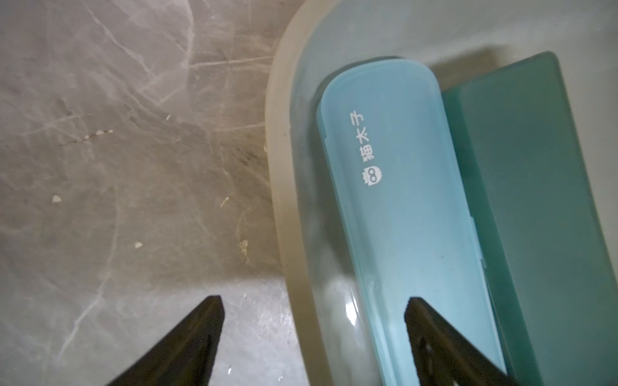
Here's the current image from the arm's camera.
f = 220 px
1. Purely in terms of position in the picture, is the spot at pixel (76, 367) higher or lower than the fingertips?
The spot at pixel (76, 367) is lower in the picture.
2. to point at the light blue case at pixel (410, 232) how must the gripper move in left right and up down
5.6 centimeters to the right and 1.3 centimeters up in the gripper frame.
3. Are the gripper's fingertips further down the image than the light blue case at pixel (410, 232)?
Yes.
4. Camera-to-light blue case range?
It's about 12.0 centimeters away.
